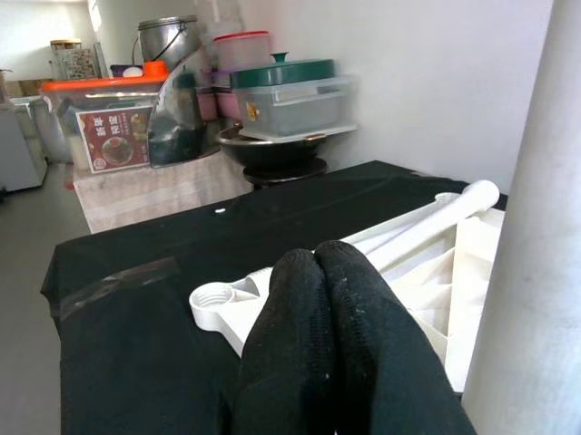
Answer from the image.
Q: Give the depth of the point at (x=351, y=154) relative to the camera. Answer in cm. Leave out the unit.
A: 104.6
Q: From this vantage point, how far off is the threaded collar at (x=211, y=301) in cm? Leave out the unit.
A: 44.3
Q: What's the length of the vector from the point at (x=351, y=154) to the threaded collar at (x=211, y=301) in cm? Leave out the unit.
A: 71.3
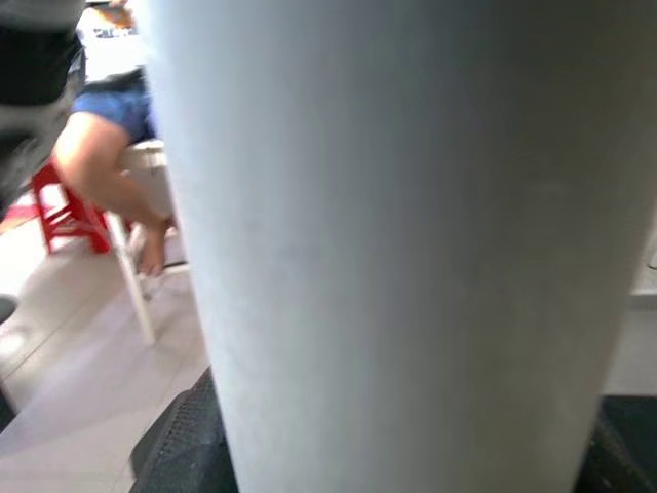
Q: Give the depth of the point at (x=631, y=161) relative to the camera. Answer in cm. Leave out the unit.
A: 4.4
Q: From this vantage point, how far off is the leg at (x=411, y=227) in cm? Leave out the unit.
A: 4.5
Q: What's the length of the vector from the point at (x=176, y=419) to the leg at (x=411, y=227) in cm? Leave out the unit.
A: 5.0
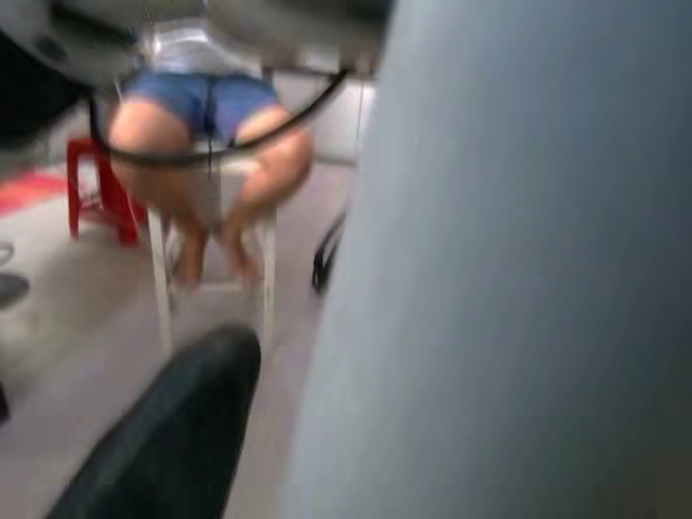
Q: Give the depth of the leg at (x=508, y=281) relative to the camera. Answer in cm. Leave out the unit.
A: 6.7
Q: From this vantage point, how far off is the point at (x=515, y=181) in cm? Leave out the unit.
A: 6.9
Q: What's the length of the vector from the point at (x=662, y=266) to the leg at (x=508, y=281) in cm? Leave out the unit.
A: 2.5
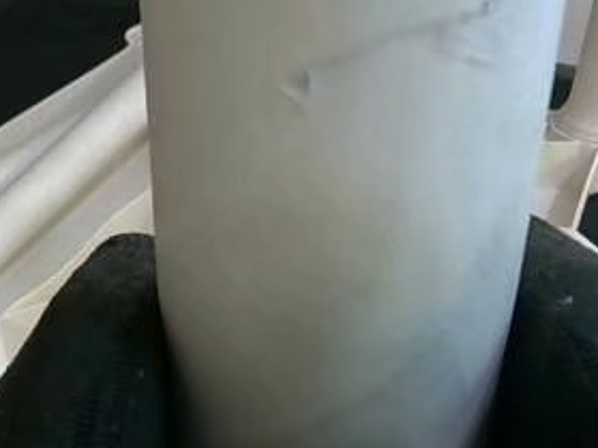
Q: Give the depth of the gripped leg at (x=354, y=71) relative to the camera. Answer in cm. Leave out the unit.
A: 5.8
Q: From this vantage point, how far off is the point at (x=153, y=112) in cm? Leave out the unit.
A: 6.7
Q: What's the length of the vector from the gripped leg at (x=354, y=71) to the point at (x=153, y=112) in cm? Leave out the unit.
A: 1.8
